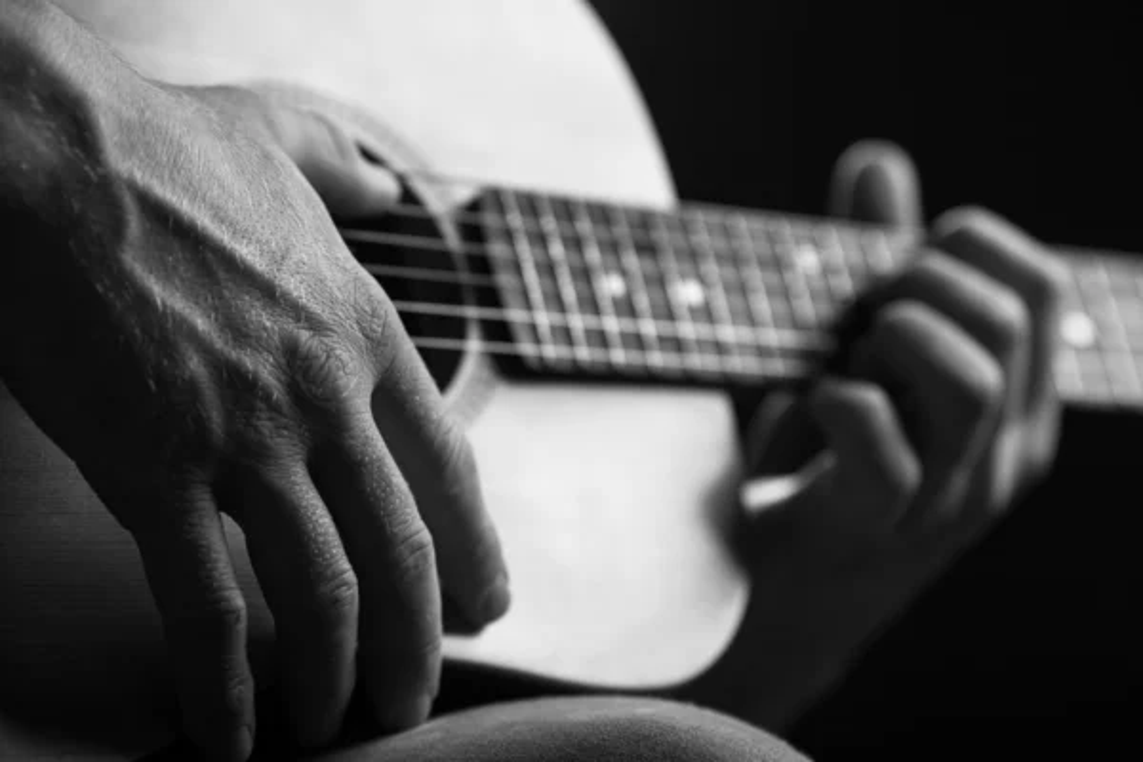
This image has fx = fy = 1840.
How far are pixel [307, 545] and the fret seen at [530, 275] from each other? [centimetres] Digits only. 16.8
What's the depth of the fret seen at [530, 275] in this frame? [centimetres] Digits only. 57.0
Distance, pixel [867, 593] to pixel [561, 14]? [centimetres] Digits only. 23.9
How far into the scene is pixel [867, 593], counting from the camera? [centimetres] Digits only. 68.1
More than 80cm between the camera and pixel [292, 486]? no
From where this photo was taken, how far away is pixel [561, 14]? [centimetres] Digits only. 64.1
How far back from the lens is pixel [307, 545]? [centimetres] Digits only. 42.5
